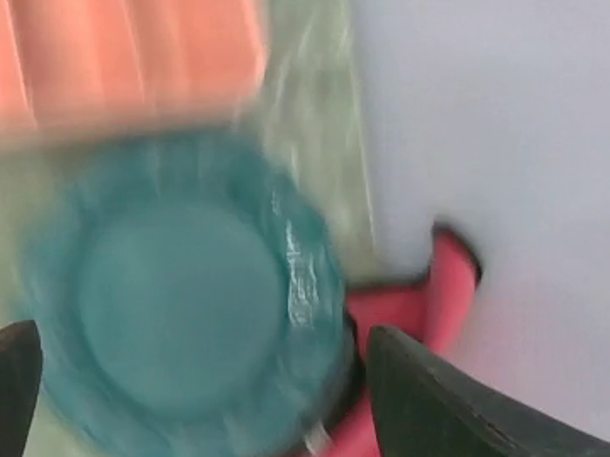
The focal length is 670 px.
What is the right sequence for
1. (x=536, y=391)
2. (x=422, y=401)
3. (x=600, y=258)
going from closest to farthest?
1. (x=422, y=401)
2. (x=600, y=258)
3. (x=536, y=391)

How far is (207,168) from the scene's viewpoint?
1.325 ft

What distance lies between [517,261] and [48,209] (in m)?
0.285

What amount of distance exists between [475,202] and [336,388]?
0.497 ft

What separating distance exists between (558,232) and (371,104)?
0.166 m

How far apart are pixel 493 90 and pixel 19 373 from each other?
14.48 inches

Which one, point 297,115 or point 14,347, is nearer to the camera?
point 14,347

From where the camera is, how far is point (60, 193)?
1.219 feet

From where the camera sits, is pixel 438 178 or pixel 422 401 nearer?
pixel 422 401

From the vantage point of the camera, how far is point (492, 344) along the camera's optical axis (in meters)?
0.451

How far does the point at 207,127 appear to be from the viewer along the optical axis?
0.417 meters

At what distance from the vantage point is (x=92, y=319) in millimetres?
366

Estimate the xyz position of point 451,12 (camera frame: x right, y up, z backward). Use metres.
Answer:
(0.094, 0.141, -0.454)

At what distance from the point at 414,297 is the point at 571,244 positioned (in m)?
0.112

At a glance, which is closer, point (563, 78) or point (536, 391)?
point (563, 78)

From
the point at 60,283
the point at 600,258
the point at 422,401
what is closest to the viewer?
the point at 422,401

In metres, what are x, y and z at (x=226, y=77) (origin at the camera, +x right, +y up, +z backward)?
(-0.044, 0.084, -0.371)

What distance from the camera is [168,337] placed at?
1.282ft

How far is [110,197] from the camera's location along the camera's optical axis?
37.1cm

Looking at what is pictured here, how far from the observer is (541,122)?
1.334ft

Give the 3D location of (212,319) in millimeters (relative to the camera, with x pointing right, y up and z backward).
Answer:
(-57, -56, -407)

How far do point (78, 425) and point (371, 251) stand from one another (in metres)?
0.237

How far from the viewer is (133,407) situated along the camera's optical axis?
36.9 cm
